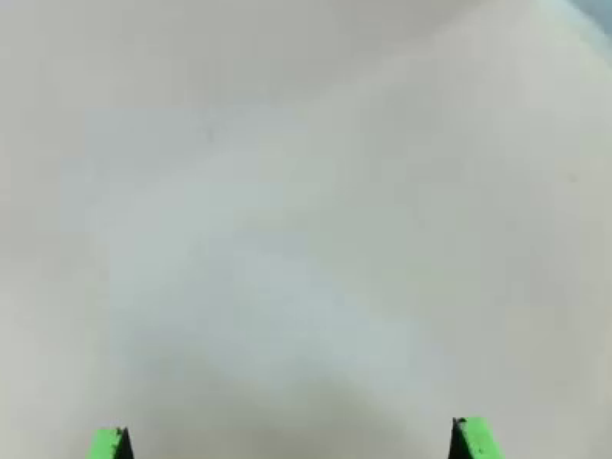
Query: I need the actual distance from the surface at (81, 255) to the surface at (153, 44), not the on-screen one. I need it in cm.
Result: Approximately 11.1 centimeters.
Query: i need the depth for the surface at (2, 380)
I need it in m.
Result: Looks like 0.218 meters.
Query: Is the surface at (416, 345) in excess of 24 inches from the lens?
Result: no
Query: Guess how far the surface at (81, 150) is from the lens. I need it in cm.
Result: Approximately 24.7 centimeters.
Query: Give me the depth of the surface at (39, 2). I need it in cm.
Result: 25.8 centimeters from the camera.
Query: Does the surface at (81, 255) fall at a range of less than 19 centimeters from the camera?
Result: no
